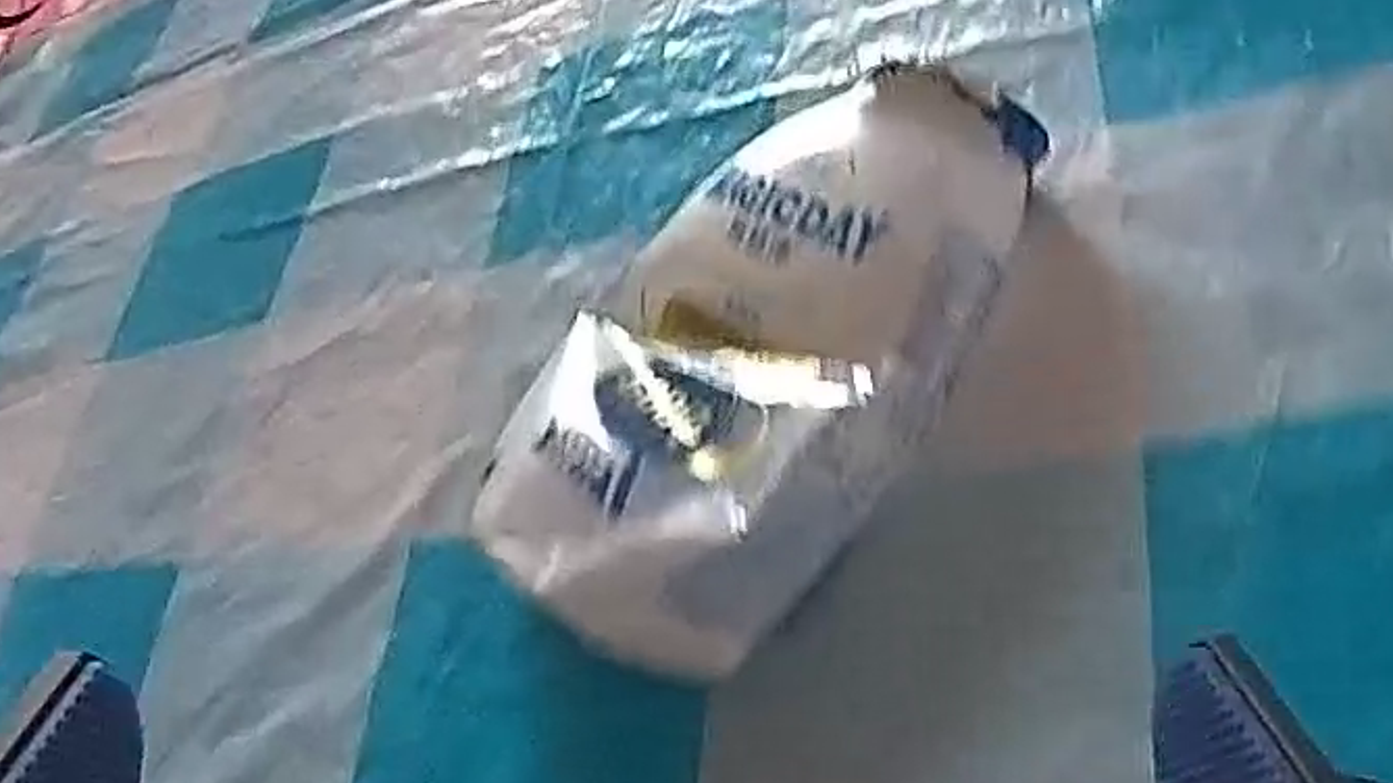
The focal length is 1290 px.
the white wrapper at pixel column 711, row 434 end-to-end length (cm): 9.0
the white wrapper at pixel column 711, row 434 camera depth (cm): 16.4
